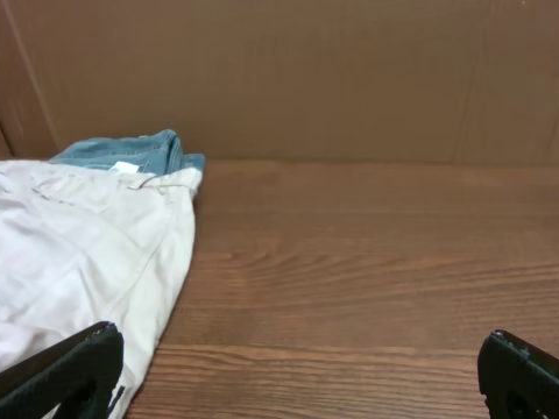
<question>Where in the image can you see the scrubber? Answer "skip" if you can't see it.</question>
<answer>skip</answer>
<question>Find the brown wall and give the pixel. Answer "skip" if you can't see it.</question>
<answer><339, 70></answer>
